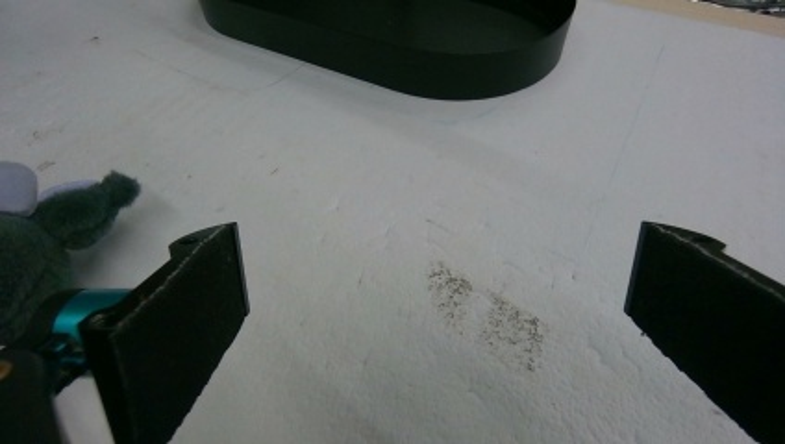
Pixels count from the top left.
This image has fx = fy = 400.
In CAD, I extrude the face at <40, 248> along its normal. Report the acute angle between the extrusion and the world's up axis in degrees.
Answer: About 63°.
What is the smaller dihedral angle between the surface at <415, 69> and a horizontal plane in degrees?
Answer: About 87°.
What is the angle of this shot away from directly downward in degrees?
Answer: About 38°.
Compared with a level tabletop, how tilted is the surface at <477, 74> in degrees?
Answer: About 88°.
